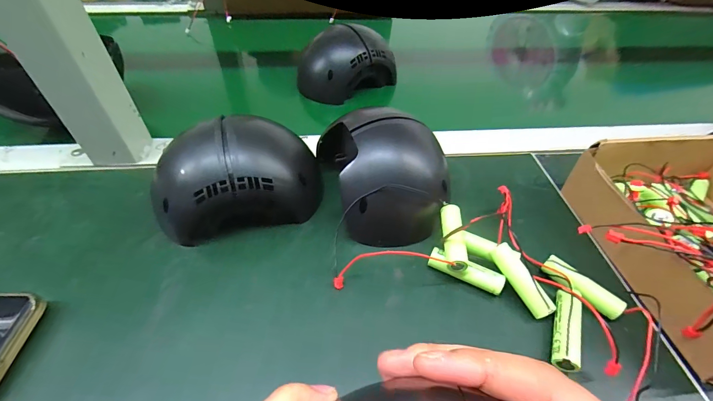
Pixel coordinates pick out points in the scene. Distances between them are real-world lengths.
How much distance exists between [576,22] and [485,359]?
87.2 cm

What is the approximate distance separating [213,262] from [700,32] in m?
1.115

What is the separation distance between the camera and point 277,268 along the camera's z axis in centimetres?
23.5

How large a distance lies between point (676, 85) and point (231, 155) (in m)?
1.090

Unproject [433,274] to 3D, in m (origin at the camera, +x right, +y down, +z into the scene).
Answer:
(0.055, 0.053, 0.238)

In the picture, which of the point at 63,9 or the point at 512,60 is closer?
the point at 63,9

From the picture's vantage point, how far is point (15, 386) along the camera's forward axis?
18.4 centimetres

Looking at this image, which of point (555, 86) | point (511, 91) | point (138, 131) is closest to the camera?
point (138, 131)

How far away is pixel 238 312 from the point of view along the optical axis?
215 mm

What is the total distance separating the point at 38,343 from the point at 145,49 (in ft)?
1.801

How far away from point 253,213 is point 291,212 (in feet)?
0.092

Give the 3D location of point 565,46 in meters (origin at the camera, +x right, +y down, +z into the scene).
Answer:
(0.469, -0.344, 0.752)

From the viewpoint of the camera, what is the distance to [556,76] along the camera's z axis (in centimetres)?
79.3

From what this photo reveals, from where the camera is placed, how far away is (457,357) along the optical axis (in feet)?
0.367

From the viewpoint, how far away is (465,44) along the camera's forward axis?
96.4 centimetres

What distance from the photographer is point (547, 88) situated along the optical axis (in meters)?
0.824

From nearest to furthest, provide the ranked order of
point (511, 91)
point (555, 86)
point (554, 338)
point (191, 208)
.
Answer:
point (554, 338) < point (191, 208) < point (555, 86) < point (511, 91)

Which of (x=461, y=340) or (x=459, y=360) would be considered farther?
(x=461, y=340)

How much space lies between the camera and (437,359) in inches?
4.42

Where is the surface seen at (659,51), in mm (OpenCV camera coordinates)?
(723, -356, 800)

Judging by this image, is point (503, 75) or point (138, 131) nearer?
point (138, 131)

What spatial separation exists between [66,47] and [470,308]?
33.4cm

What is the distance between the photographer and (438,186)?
9.95 inches
